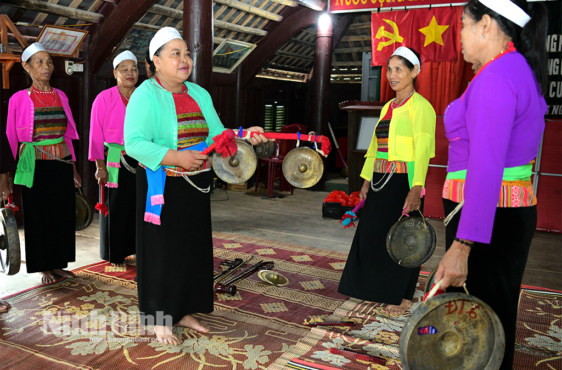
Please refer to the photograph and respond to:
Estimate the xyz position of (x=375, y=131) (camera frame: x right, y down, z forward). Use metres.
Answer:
(0.63, -0.36, 3.24)

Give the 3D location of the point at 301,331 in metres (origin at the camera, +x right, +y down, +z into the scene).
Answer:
(0.12, 0.89, 2.91)

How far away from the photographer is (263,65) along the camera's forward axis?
9594mm

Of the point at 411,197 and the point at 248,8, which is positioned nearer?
the point at 411,197

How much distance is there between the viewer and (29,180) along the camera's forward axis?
11.3ft

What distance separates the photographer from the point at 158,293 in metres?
2.65

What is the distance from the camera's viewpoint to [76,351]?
8.41 feet

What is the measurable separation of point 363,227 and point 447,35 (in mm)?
4201

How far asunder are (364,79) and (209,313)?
21.2ft

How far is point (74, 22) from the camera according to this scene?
19.1 ft

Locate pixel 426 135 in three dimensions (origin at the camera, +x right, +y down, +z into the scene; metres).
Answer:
(0.88, -0.30, 2.92)

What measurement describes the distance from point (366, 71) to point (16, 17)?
5598 mm

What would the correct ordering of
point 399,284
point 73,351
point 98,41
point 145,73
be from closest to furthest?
point 73,351 < point 399,284 < point 98,41 < point 145,73

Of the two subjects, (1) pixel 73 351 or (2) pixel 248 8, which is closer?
(1) pixel 73 351

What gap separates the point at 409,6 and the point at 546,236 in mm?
3288

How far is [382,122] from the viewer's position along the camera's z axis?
3129mm

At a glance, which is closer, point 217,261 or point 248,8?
point 217,261

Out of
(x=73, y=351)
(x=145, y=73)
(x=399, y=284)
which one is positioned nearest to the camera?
(x=73, y=351)

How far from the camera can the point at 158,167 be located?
2.51 metres

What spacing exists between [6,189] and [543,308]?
12.6 feet

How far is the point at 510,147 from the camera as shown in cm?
152

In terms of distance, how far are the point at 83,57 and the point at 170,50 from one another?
3841 mm

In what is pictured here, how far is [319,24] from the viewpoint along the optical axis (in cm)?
830
